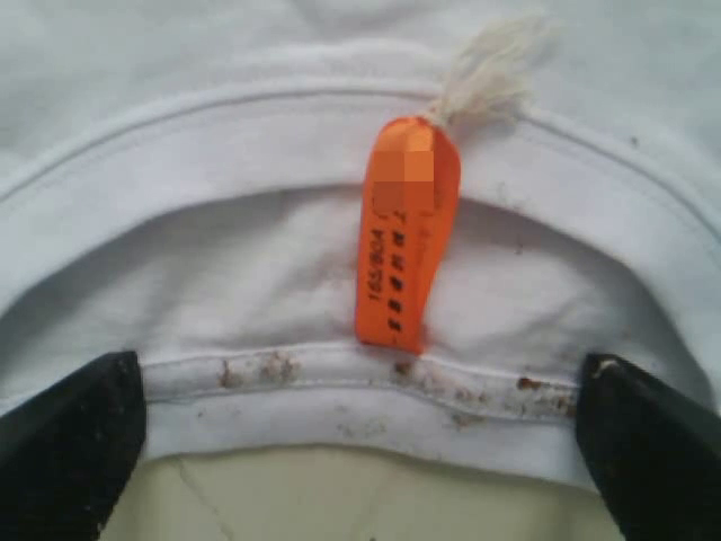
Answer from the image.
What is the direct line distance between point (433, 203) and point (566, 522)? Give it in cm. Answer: About 9 centimetres apart.
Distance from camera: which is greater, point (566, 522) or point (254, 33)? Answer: Point (566, 522), I'd say.
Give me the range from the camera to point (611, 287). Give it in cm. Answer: 12 centimetres from the camera.
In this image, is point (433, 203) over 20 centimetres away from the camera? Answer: no
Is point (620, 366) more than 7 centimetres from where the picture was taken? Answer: yes
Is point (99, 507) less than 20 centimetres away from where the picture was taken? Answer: yes
